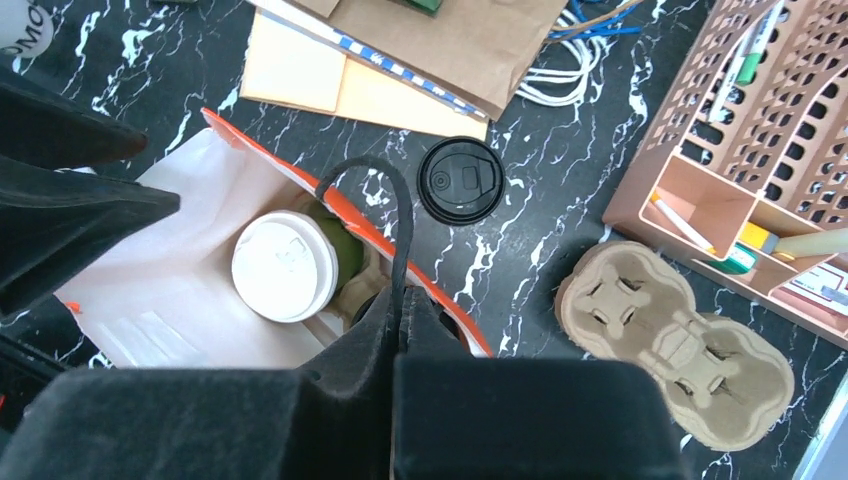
**From the camera, which is not to the left of the other, the white-lidded paper cup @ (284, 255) or the black lid?**
the black lid

**With zero at the image's left edge, would a horizontal ruler reading at the black lid exceed one at the white-lidded paper cup?**
yes

**If the photo is rotated 90 degrees clockwise, which ends up farther right: the white-lidded paper cup or the black lid?**
the black lid

